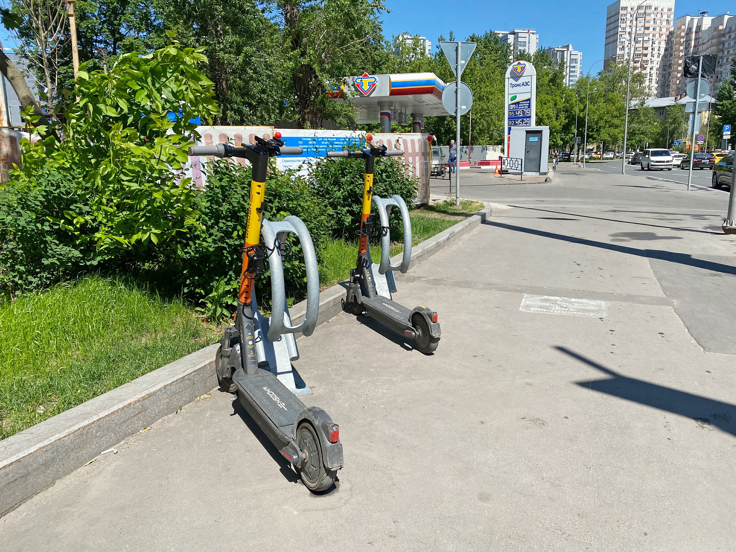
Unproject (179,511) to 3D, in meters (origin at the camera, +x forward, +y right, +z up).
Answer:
(2.79, -0.94, -1.17)

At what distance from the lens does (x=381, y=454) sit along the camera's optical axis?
10.9 feet

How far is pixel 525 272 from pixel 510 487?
549 centimetres

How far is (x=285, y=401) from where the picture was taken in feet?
11.2

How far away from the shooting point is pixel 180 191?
185 inches

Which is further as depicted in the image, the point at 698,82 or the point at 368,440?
the point at 698,82

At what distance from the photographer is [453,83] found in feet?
44.8

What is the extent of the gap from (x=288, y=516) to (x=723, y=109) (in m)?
82.9

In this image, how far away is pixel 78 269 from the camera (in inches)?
213

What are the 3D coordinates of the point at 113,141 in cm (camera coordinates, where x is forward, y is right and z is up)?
(445, -201, 107)

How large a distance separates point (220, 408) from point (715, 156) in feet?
167

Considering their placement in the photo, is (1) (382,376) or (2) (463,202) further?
(2) (463,202)

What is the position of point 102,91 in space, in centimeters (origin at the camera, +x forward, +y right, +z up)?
(488, -230, 160)

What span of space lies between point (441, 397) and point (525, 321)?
84.6 inches

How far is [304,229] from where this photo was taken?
11.4 feet

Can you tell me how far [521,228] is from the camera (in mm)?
12445

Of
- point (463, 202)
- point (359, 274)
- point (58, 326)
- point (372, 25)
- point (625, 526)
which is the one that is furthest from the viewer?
point (372, 25)

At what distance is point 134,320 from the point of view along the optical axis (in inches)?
189

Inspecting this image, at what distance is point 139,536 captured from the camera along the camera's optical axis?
2.61 meters

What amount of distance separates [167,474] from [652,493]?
103 inches

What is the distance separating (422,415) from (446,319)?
224 centimetres

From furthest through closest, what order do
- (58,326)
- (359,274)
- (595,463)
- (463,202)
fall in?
1. (463,202)
2. (359,274)
3. (58,326)
4. (595,463)

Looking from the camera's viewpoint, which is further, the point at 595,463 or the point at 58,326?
the point at 58,326
